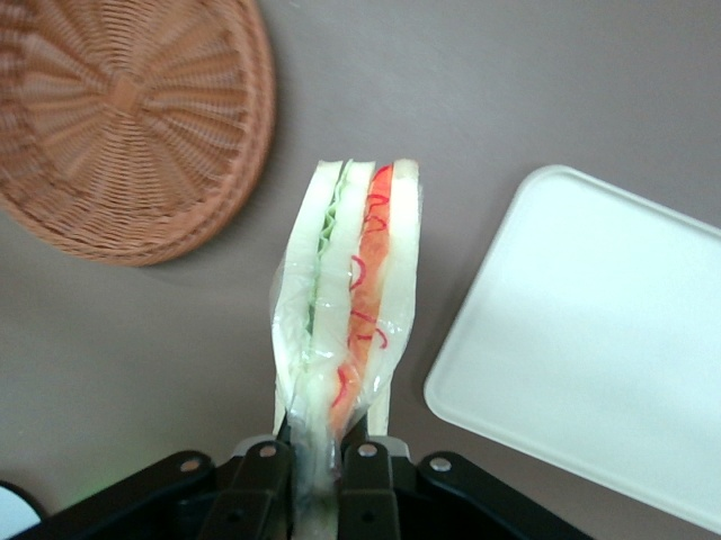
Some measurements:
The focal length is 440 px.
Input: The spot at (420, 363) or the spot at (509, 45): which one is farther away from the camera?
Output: the spot at (420, 363)
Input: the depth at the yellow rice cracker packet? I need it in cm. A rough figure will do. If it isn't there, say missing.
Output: missing
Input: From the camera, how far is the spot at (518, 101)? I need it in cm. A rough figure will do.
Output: about 37 centimeters
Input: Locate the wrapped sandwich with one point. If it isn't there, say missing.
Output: (350, 326)
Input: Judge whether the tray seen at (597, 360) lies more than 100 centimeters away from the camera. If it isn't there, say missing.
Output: no
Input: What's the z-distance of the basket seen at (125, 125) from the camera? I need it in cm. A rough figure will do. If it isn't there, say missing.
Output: about 40 centimeters
